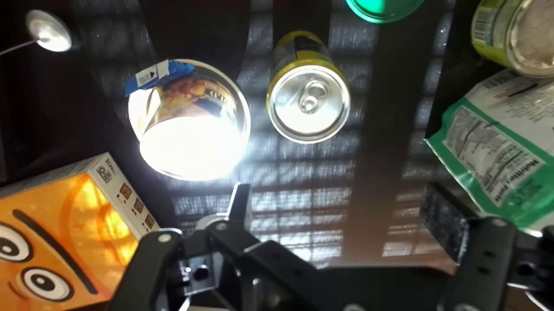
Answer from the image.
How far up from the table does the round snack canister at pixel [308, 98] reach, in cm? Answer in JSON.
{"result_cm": 12.6}
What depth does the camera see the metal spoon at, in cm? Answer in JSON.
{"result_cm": 28.9}
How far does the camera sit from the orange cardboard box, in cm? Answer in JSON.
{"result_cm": 37.7}
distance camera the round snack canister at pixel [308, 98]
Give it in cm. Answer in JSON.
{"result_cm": 21.9}
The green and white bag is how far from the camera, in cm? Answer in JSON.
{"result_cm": 27.0}
